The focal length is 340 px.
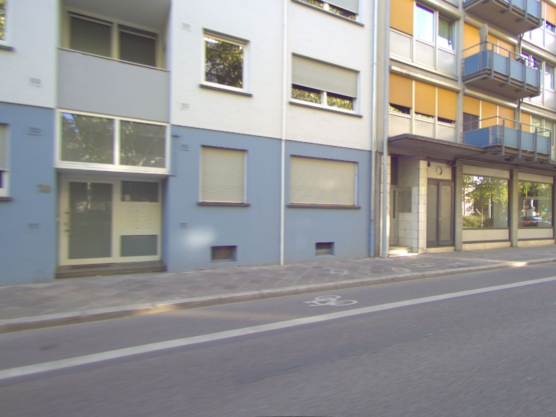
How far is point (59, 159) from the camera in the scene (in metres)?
7.28

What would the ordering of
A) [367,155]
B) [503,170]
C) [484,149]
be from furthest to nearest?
[503,170] → [484,149] → [367,155]

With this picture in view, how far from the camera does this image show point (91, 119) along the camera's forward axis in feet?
27.8

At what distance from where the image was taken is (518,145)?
41.6 feet

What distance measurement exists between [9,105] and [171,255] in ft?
13.7

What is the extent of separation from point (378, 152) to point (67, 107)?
855 cm

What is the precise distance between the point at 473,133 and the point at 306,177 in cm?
735

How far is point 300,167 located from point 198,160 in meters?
2.91

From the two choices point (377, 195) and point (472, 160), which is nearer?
point (377, 195)

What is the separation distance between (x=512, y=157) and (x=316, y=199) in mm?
9233

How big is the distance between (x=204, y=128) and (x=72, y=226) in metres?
3.83

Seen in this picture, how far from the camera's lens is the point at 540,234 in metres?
16.3

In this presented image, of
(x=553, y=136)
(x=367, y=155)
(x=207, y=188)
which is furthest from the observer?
(x=553, y=136)

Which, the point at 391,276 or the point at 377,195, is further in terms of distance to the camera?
the point at 377,195

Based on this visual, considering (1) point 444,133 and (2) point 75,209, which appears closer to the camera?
(2) point 75,209

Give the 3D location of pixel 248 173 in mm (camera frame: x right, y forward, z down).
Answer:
(-753, 9041, -883)

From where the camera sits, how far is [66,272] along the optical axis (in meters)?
7.40

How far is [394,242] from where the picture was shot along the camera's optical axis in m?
12.8

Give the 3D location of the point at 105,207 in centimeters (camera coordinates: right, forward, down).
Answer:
(-422, 865, -1)

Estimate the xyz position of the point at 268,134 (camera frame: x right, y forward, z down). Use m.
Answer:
(-0.26, 9.27, -1.93)

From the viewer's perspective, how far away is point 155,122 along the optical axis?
26.4 feet

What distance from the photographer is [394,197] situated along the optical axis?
12.8m

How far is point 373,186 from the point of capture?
10998 mm
